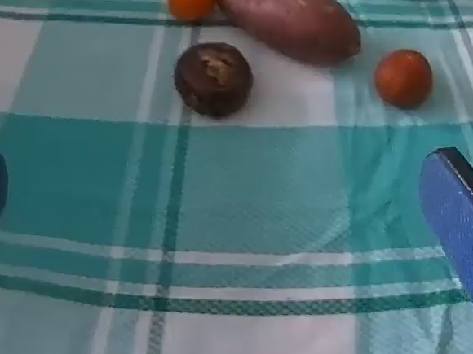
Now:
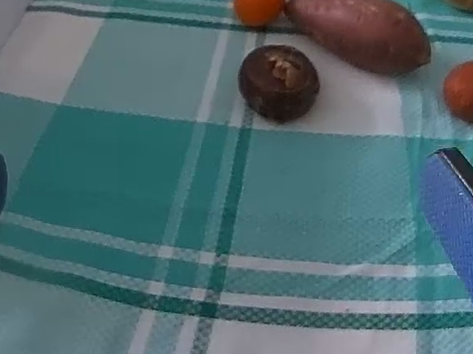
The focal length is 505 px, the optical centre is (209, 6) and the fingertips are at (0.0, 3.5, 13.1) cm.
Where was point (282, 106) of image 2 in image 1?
[217, 103]
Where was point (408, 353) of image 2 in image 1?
[348, 335]
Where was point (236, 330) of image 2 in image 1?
[187, 322]
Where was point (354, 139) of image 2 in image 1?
[288, 131]
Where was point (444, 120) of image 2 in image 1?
[377, 107]
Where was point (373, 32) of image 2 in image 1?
[302, 26]
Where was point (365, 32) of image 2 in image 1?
[295, 26]
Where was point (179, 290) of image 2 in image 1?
[132, 288]
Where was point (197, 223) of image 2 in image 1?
[144, 222]
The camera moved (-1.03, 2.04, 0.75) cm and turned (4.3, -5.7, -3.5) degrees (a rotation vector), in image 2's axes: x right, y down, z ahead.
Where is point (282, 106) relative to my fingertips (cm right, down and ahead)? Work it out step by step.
In image 1: (217, 103)
Lens distortion: small
Corrected for the turn = (217, 103) rotated by (-4.3, 5.7, 3.5) degrees = (261, 146)
Shift in y = 146 - 106 = 40 px
Pixels from centre = 146 - 6 = 140 px
Depth = (focal length * move down - pixels from centre * move ahead) / shift = (505 * 2.04 - 140 * 0.75) / 40 = (1030.2 - 105) / 40 = 925.2 / 40 = 23.1 cm
Right of the camera = (x - centre x) * depth / focal length = (282 - 209) * 23.1 / 505 = 3.3 cm
Down from the camera = (y - centre y) * depth / focal length = (106 - 6) * 23.1 / 505 = 4.6 cm
Offset = (right, down, depth) - fingertips = (3.3, 4.6, 23.1) - (0.0, 3.5, 13.1) = (3.3, 1.1, 10.0) cm
Would the fingertips close on that exact spot? no
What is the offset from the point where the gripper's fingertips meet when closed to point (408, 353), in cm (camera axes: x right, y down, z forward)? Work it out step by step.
In image 1: (348, 335)
Lens distortion: too large to triangulate
Depth ~ 14.2 cm
Right of the camera ~ 7.3 cm
Down from the camera ~ 12.8 cm
Offset = (right, down, depth) - fingertips = (7.3, 12.8, 14.2) - (0.0, 3.5, 13.1) = (7.3, 9.3, 1.1) cm
Would the fingertips close on that exact spot? no
